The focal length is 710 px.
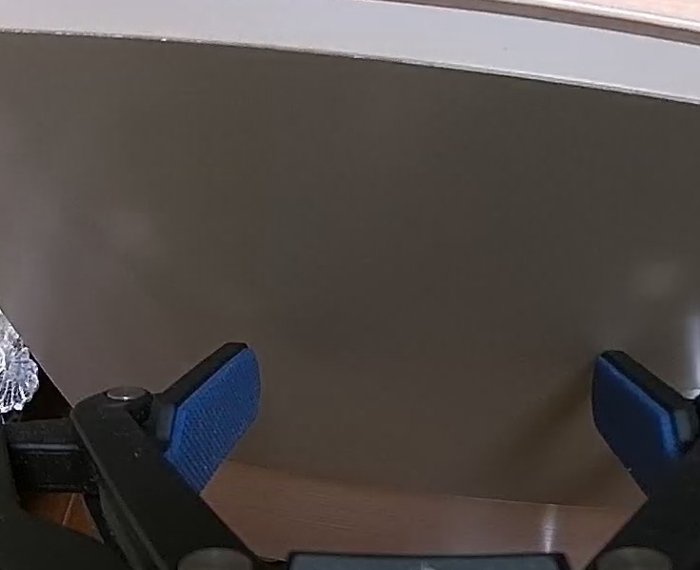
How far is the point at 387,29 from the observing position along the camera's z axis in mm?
100

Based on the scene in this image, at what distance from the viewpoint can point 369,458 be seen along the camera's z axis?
0.210 meters

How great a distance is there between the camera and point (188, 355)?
7.06 inches

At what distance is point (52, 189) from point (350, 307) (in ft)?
0.216

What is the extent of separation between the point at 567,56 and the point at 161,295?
0.341 ft

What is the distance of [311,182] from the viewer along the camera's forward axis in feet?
0.393

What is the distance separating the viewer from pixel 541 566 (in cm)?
6.4

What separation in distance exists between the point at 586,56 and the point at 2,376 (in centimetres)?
41.5

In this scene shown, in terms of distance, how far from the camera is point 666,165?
0.331 ft

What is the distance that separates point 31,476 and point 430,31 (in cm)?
8.7

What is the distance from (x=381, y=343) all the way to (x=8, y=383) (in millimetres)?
342

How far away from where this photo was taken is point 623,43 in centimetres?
9.7

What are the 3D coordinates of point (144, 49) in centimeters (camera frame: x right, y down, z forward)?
(-3.2, -3.5, 10.4)

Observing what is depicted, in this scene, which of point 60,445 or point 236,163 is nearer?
point 60,445

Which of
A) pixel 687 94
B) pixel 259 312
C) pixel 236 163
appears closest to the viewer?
pixel 687 94

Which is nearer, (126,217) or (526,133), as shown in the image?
(526,133)

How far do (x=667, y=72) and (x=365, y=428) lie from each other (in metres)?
0.129

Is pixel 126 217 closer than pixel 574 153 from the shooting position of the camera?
No

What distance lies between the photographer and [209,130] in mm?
115

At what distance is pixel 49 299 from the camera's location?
0.176m

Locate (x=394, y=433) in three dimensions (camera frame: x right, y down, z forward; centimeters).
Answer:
(1.1, 4.0, 19.3)

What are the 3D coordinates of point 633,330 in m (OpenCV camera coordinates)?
(0.056, 0.010, 0.137)

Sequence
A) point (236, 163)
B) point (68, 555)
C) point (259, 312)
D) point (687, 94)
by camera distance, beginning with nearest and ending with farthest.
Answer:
point (68, 555) → point (687, 94) → point (236, 163) → point (259, 312)
